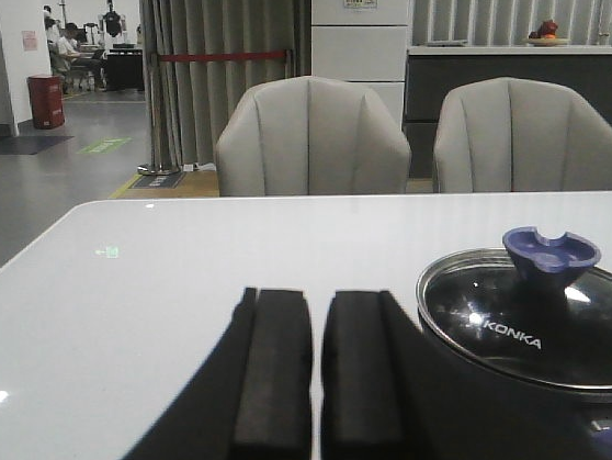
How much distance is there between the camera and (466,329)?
1.149 feet

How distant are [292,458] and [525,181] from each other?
144.9 cm

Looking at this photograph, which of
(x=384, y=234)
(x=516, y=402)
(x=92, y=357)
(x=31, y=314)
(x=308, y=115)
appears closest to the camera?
(x=516, y=402)

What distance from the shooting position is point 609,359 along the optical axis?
1.039 ft

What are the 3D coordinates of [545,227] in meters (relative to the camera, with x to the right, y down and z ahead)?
(0.353, -0.003, 0.788)

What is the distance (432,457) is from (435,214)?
31.32 inches

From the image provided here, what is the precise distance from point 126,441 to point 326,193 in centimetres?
107.0

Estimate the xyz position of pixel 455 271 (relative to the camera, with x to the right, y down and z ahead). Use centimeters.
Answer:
(12.1, 3.4, 43.6)

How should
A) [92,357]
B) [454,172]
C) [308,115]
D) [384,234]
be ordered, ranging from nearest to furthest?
1. [92,357]
2. [384,234]
3. [454,172]
4. [308,115]

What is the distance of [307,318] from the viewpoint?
4.12 inches

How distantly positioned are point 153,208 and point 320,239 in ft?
0.98

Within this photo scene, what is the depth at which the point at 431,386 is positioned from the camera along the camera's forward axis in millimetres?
82

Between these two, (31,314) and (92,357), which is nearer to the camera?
(92,357)

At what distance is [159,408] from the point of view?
424 millimetres

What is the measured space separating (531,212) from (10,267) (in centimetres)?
74.1

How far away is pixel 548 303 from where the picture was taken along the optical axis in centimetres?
35.3

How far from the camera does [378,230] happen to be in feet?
2.56

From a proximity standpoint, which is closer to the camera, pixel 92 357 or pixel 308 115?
pixel 92 357

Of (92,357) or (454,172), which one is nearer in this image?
(92,357)

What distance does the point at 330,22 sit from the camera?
307.0cm

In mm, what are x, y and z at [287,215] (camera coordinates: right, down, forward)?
(-28, -23, 844)

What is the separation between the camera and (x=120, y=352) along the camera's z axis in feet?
1.62

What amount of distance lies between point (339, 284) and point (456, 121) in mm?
858
